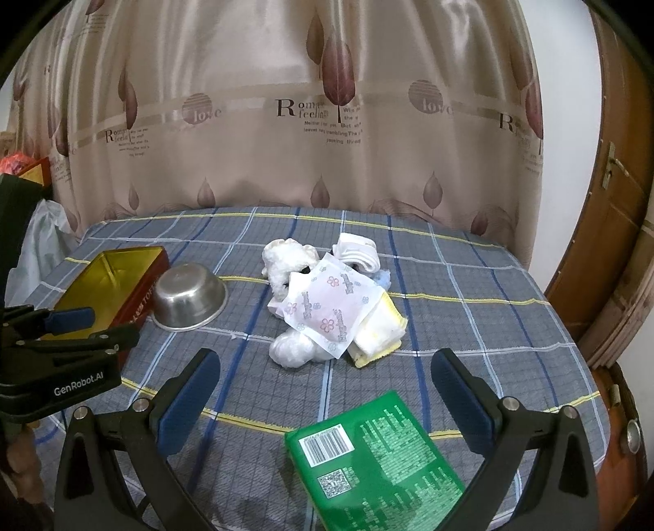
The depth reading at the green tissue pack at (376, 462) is 0.13 m.
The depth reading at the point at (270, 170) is 0.53 m.
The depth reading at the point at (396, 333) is 0.27 m.
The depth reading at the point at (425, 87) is 0.39 m.
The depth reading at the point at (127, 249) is 0.37 m.
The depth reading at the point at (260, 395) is 0.23 m.
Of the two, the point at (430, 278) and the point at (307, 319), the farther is the point at (430, 278).
